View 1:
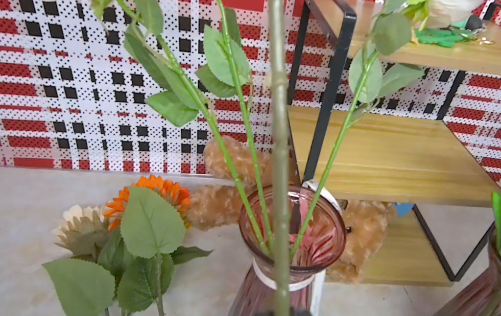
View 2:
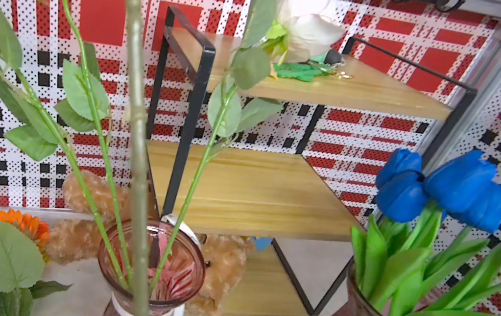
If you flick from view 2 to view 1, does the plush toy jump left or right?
Right
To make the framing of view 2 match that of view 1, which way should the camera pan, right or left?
Left
